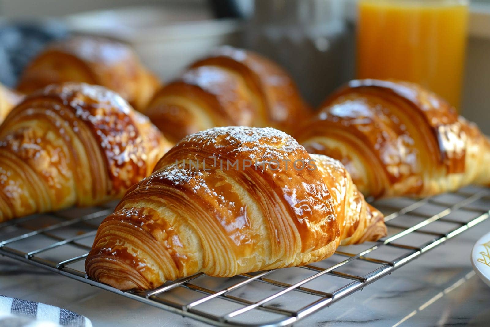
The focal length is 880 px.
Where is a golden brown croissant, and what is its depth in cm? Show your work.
Pixel: (230, 210)
Endpoints: (95, 240), (355, 188)
Apparent span = sqrt((355 - 95)^2 + (240 - 188)^2) = 265 px
Real span: about 12.0 cm
Depth = focal length * real span / apparent span = 880 * 12.0 / 265 = 39.8 cm
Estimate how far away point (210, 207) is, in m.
0.393
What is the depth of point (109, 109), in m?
0.508
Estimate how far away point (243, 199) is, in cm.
40.1
